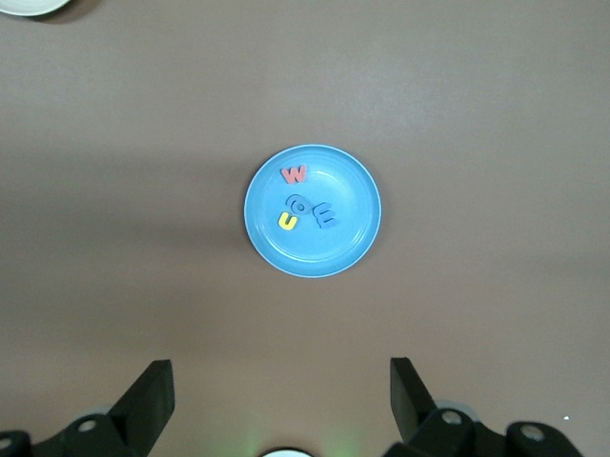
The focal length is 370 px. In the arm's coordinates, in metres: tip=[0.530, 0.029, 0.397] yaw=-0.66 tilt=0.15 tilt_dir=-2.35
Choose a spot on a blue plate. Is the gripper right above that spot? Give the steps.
Blue plate: pixel (312, 208)
Where the gripper would land: (301, 200)
Offset right in the image ≈ 0.015 m
Offset up in the image ≈ -0.013 m
Image right, in the arm's axes = (cos(yaw), sin(yaw)) = (cos(-0.66), sin(-0.66)) = (0.790, -0.613)
Image up, in the arm's axes = (-sin(yaw), cos(yaw)) = (0.613, 0.790)
Move = offset right × image right + offset up × image up = 0.015 × (0.790, -0.613) + (-0.013) × (0.613, 0.790) = (0.004, -0.019) m
Target = tip + move = (0.530, 0.029) + (0.004, -0.019) = (0.534, 0.010) m
Length of the move = √(0.004² + (-0.019)²) = 0.019 m
Lined up (within 0.02 m)? 0.019 < 0.02, so yes
